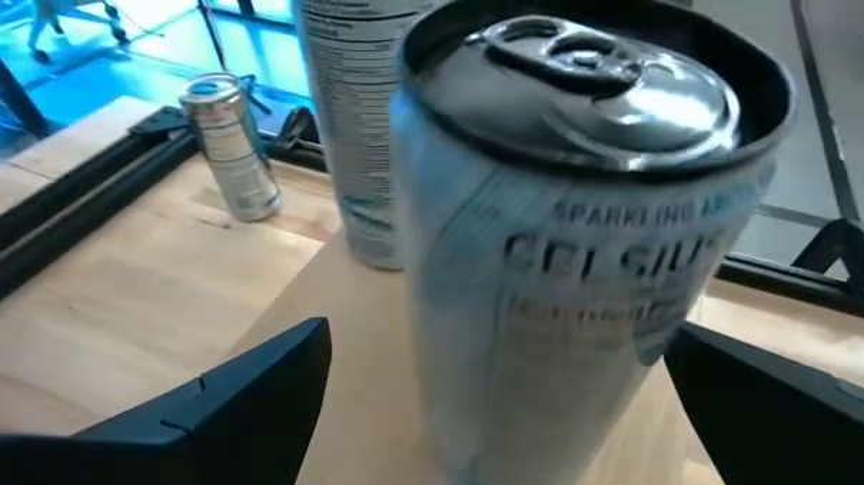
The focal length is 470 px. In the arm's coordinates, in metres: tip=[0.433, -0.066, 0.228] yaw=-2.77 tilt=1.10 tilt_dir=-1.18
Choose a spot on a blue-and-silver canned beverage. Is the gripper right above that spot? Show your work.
Blue-and-silver canned beverage: pixel (592, 115)
Spot straight below the gripper: (511, 336)
Error right in the picture ~ 0.007 m
Error up in the picture ~ -0.006 m, ignoring height (the point only appears above the landing spot because of the viewpoint)
Picture right, in the arm's axes = (cos(yaw), sin(yaw)) = (cos(-2.77), sin(-2.77)) = (-0.932, -0.363)
Picture up, in the arm's axes = (-sin(yaw), cos(yaw)) = (0.363, -0.932)
Move = error right * picture right + error up * picture up = 0.007 * (-0.932, -0.363) + (-0.006) * (0.363, -0.932) = (-0.009, 0.003) m
Goal = tip + move = (0.433, -0.066) + (-0.009, 0.003) = (0.424, -0.063) m
Length of the move = sqrt((-0.009)**2 + 0.003**2) = 0.009 m
Lined up (within 0.02 m)? 0.009 < 0.02, so yes
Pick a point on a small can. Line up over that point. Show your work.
Small can: pixel (215, 99)
Spot straight below the gripper: (511, 336)
Error right in the picture ~ -0.226 m
Error up in the picture ~ 0.298 m
Picture right, in the arm's axes = (cos(yaw), sin(yaw)) = (cos(-2.77), sin(-2.77)) = (-0.932, -0.363)
Picture up, in the arm's axes = (-sin(yaw), cos(yaw)) = (0.363, -0.932)
Move = error right * picture right + error up * picture up = -0.226 * (-0.932, -0.363) + 0.298 * (0.363, -0.932) = (0.319, -0.196) m
Goal = tip + move = (0.433, -0.066) + (0.319, -0.196) = (0.752, -0.262) m
Length of the move = sqrt(0.319**2 + (-0.196)**2) = 0.374 m
Already lined up (within 0.02 m)? 0.374 >= 0.02, so no
